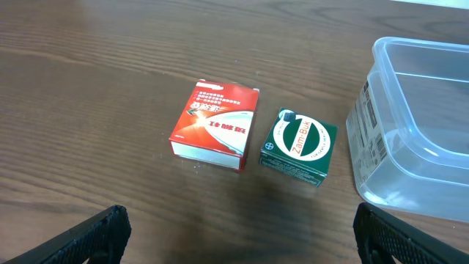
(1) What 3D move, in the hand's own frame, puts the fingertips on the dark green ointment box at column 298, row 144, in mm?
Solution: 60 mm to the right; 37 mm down; 128 mm forward
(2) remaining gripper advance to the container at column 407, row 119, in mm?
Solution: 70 mm
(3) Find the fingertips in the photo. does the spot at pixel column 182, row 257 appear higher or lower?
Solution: lower
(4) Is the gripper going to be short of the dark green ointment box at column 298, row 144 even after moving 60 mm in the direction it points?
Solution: yes
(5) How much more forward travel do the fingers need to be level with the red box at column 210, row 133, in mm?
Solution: 132 mm
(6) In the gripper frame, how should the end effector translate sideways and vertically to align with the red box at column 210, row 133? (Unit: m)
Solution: 0.024 m to the left; 0.028 m down
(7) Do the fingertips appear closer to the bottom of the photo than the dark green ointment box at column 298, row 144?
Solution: yes
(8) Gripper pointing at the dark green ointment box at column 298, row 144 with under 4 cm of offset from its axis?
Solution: no
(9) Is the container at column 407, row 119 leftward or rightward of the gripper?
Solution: right
